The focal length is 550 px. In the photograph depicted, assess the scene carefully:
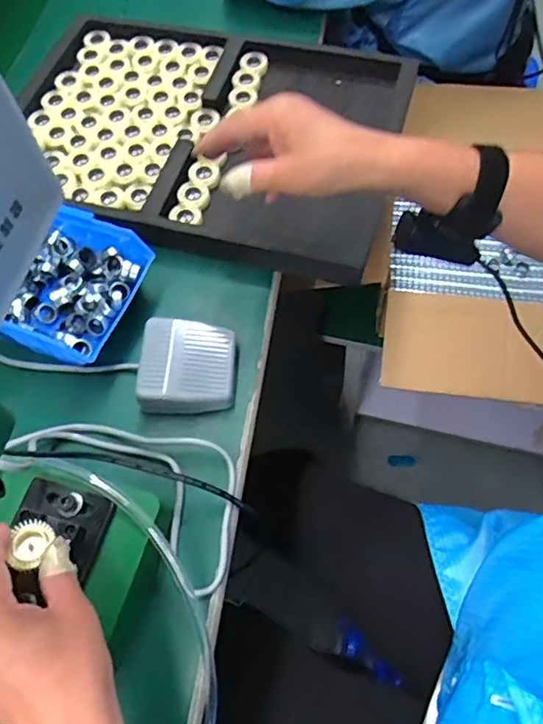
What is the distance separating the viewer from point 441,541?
59.6 centimetres

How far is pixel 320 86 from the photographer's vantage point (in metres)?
0.650

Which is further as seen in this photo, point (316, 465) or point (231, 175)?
point (316, 465)

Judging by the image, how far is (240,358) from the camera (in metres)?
0.507

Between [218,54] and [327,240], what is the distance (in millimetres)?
314

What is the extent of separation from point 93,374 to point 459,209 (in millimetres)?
345

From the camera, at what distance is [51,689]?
0.941ft

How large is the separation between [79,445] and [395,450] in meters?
0.957

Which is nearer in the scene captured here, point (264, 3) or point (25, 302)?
point (25, 302)

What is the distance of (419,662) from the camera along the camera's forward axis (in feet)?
1.918

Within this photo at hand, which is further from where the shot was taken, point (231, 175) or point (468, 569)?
point (468, 569)

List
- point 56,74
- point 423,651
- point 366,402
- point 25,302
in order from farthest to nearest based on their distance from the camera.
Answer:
1. point 366,402
2. point 56,74
3. point 423,651
4. point 25,302

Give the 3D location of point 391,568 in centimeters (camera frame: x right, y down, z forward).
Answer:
(13.3, 22.9, 60.9)

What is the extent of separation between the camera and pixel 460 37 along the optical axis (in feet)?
2.684

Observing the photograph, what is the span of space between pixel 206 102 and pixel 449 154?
341 mm

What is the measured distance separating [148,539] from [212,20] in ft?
2.428

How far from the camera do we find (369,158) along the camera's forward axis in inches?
14.79

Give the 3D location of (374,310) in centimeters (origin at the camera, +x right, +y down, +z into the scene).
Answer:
(14.4, -7.3, 77.4)

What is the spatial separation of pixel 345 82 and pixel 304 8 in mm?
150

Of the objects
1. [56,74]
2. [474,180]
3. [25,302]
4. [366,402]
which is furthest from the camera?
[366,402]

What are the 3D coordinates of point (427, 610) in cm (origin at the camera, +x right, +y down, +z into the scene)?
(16.3, 26.1, 57.7)

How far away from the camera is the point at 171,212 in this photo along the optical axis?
56.4 cm

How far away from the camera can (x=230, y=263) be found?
1.788 feet
